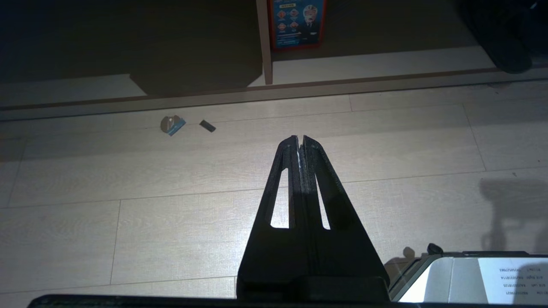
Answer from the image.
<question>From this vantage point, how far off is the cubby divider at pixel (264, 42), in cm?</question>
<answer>58.2 cm.</answer>
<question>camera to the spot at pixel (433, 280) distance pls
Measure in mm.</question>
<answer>391 mm.</answer>
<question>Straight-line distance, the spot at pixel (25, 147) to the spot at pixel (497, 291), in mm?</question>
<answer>1091 mm.</answer>
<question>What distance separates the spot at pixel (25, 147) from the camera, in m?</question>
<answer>0.764 m.</answer>
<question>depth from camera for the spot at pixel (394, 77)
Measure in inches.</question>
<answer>28.3 in.</answer>
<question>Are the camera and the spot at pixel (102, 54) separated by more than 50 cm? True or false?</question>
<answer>True.</answer>
